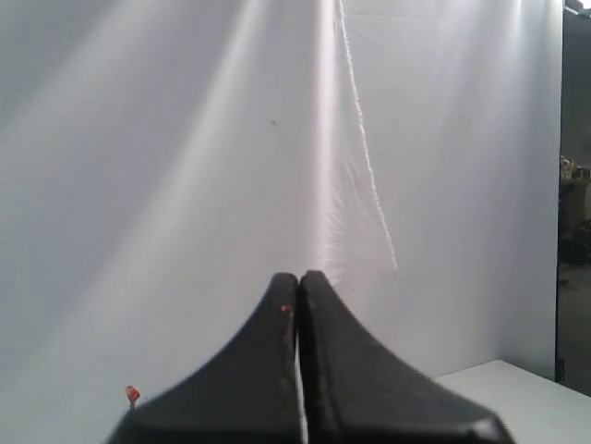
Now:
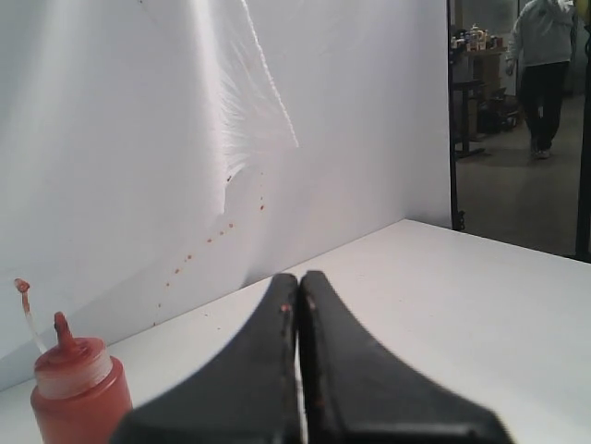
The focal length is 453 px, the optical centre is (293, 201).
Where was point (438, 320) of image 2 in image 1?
out of view
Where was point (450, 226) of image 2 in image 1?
[551, 377]
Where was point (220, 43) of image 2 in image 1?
[335, 163]
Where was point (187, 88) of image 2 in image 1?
[300, 202]
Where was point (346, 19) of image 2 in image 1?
[454, 150]
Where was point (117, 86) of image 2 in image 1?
[239, 195]
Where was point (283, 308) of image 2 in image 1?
on the gripper
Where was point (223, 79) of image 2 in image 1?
[333, 195]
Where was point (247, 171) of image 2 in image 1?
[343, 287]
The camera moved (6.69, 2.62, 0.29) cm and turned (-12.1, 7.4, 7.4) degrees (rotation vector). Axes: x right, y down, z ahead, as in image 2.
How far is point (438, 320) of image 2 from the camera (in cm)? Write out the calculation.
Same point in image 1: out of view, so can't triangulate
Depth ≈ 63.0 cm
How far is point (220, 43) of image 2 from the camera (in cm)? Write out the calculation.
Same point in image 1: (335, 163)
Lens distortion: small
Without the rotation = (335, 163) rotated by (12.1, -7.4, -7.4) degrees = (265, 62)
Shift in x = 265 - 220 = 45 px
Pixels from centre = 265 - 293 = -28 px
Depth = (focal length * move right - pixels from centre * move ahead) / shift = (453 * 6.69 - (-28) * 0.29) / 45 = (3030.57 - (-8.12)) / 45 = 3038.69 / 45 = 67.5 cm
